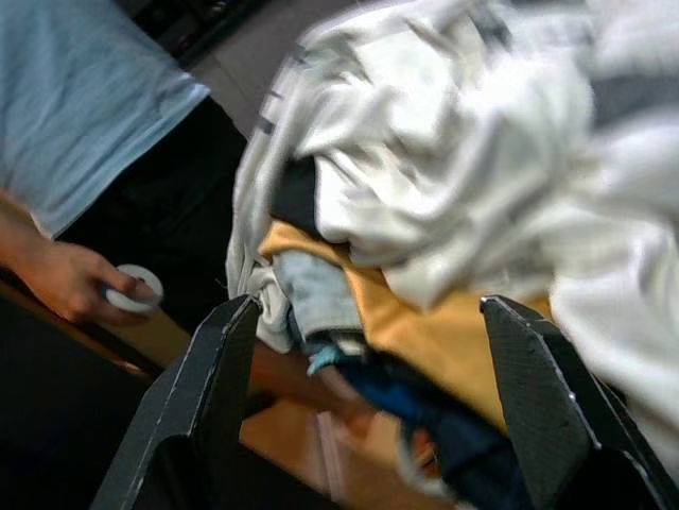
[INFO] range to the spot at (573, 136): 5.9 in
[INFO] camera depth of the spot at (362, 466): 35.9 in
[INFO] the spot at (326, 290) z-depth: 7.9 in
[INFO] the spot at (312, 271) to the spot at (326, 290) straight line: 0.4 in
